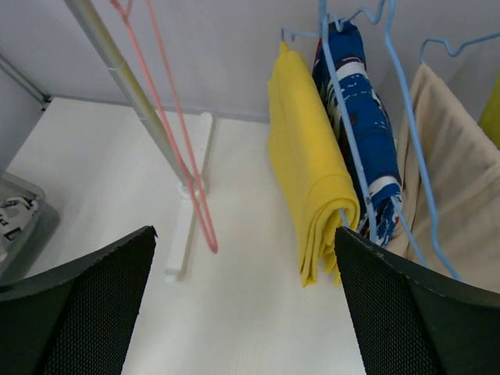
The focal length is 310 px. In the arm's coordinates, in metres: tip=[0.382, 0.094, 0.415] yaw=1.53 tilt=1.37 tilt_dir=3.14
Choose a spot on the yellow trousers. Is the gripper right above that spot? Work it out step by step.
Yellow trousers: at (308, 173)
Where the gripper would land: (283, 318)
Gap right in the image: about 0.044 m
Gap up in the image: about 0.103 m
Image right, in the arm's axes = (cos(yaw), sin(yaw)) = (cos(1.53), sin(1.53)) = (0.041, 0.999)
Image up, in the arm's axes = (-sin(yaw), cos(yaw)) = (-0.999, 0.041)
Move = gap right * image right + gap up * image up = 0.044 * (0.041, 0.999) + 0.103 * (-0.999, 0.041) = (-0.101, 0.048) m
New position = tip + move = (0.382, 0.094) + (-0.101, 0.048) = (0.281, 0.142) m
Distance to move = sqrt((-0.101)^2 + 0.048^2) = 0.112 m
Lined up (within 0.02 m)? 0.112 >= 0.02, so no
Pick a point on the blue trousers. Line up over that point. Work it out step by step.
Blue trousers: at (359, 126)
Where the gripper would land: (283, 318)
Gap right in the image: about 0.101 m
Gap up in the image: about 0.158 m
Image right, in the arm's axes = (cos(yaw), sin(yaw)) = (cos(1.53), sin(1.53)) = (0.041, 0.999)
Image up, in the arm's axes = (-sin(yaw), cos(yaw)) = (-0.999, 0.041)
Move = gap right * image right + gap up * image up = 0.101 * (0.041, 0.999) + 0.158 * (-0.999, 0.041) = (-0.154, 0.107) m
New position = tip + move = (0.382, 0.094) + (-0.154, 0.107) = (0.228, 0.201) m
Distance to move = sqrt((-0.154)^2 + 0.107^2) = 0.188 m
Lined up before the move (within 0.02 m)? 0.188 >= 0.02, so no
